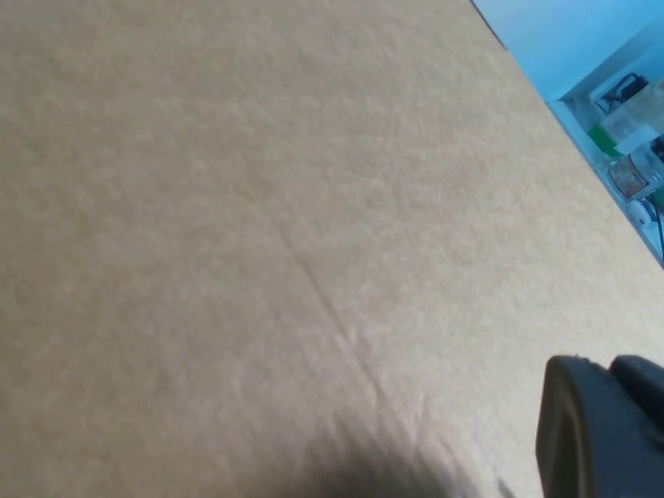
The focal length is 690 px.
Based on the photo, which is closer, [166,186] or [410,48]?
[166,186]

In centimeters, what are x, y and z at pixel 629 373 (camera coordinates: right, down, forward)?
(4.6, 1.9, 10.6)

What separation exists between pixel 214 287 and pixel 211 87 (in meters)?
0.05

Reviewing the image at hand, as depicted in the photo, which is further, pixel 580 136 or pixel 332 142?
pixel 580 136

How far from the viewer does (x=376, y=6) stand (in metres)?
0.20

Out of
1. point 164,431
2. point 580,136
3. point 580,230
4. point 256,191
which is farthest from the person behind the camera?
point 580,136

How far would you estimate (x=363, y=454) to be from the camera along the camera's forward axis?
0.11m

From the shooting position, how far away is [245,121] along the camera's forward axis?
0.468ft

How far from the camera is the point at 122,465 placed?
0.09m

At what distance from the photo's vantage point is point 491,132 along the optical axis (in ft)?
0.64

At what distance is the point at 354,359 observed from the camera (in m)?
0.12

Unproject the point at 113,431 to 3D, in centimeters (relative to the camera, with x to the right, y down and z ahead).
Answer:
(-2.9, 2.5, 9.3)

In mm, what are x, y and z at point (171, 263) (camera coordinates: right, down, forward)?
(-26, 2, 113)

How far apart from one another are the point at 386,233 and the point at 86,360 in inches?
2.81

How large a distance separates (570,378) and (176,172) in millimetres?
75

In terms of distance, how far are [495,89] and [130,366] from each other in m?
0.15

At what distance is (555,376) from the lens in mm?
111

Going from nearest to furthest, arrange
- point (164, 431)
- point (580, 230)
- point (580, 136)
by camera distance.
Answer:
point (164, 431), point (580, 230), point (580, 136)

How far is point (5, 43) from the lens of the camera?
0.393ft

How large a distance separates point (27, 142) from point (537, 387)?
110mm

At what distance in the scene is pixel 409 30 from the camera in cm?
20.3

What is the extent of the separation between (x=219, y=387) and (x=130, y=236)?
28 millimetres
